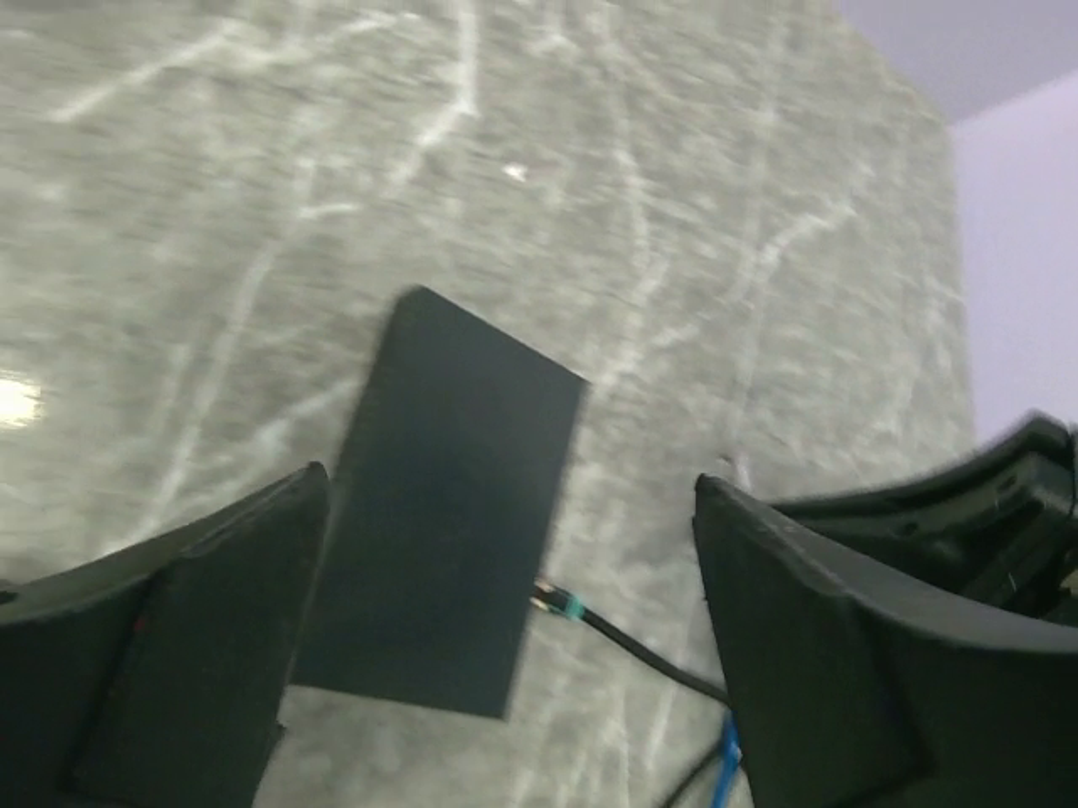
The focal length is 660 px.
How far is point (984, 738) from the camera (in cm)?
5.5
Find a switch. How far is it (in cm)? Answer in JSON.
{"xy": [447, 522], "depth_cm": 26.7}
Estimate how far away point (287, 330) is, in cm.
26.2
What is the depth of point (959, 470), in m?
0.227
